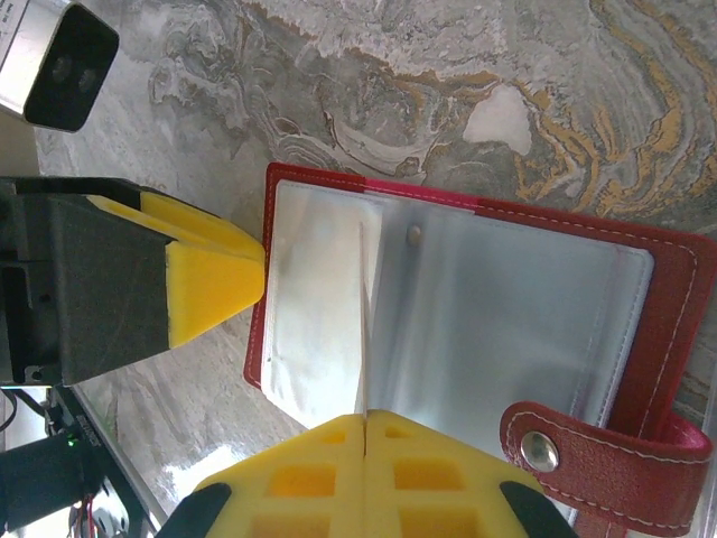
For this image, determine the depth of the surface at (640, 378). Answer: The range from the camera to the surface at (640, 378) is 0.105 metres.
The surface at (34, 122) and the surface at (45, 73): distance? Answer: Measured point to point, the surface at (34, 122) and the surface at (45, 73) are 0.018 metres apart.
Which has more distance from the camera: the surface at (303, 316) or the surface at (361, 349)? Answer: Between the surface at (361, 349) and the surface at (303, 316), the one lying at greater depth is the surface at (303, 316).
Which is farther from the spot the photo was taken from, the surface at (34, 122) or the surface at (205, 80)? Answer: Measured from the camera, the farther of the surface at (34, 122) and the surface at (205, 80) is the surface at (205, 80).
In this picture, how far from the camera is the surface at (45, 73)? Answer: As far as I can tell, the surface at (45, 73) is 0.143 metres from the camera.
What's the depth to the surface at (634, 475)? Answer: From the lens, the surface at (634, 475) is about 0.094 metres away.
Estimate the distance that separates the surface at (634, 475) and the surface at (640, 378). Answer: From the surface at (634, 475) to the surface at (640, 378) it is 0.023 metres.
